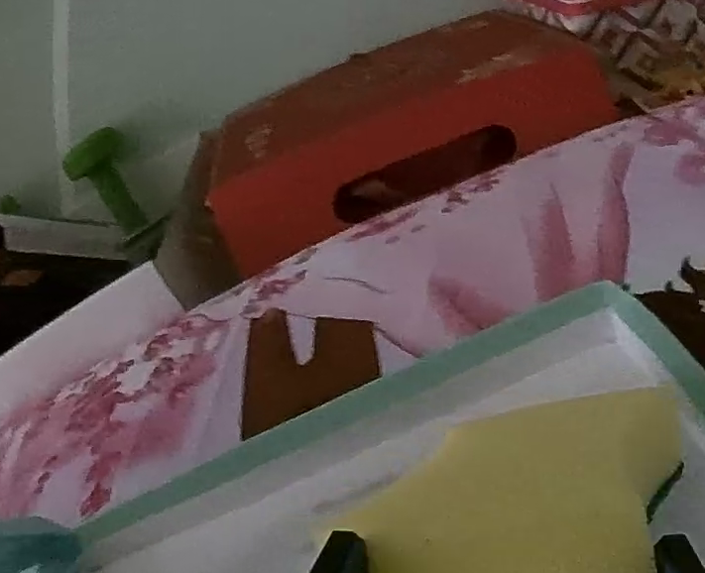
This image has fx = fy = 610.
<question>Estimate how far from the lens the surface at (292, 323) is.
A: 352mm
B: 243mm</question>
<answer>A</answer>
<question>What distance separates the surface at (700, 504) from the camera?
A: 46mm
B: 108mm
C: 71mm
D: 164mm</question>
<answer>D</answer>
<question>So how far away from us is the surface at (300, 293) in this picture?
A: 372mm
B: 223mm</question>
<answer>A</answer>
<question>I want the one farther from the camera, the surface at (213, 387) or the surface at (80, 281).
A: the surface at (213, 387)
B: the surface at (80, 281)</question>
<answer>B</answer>
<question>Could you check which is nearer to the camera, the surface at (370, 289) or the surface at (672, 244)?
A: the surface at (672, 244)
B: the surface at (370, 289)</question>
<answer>A</answer>
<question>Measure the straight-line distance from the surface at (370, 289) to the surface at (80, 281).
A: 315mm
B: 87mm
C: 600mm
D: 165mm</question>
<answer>A</answer>
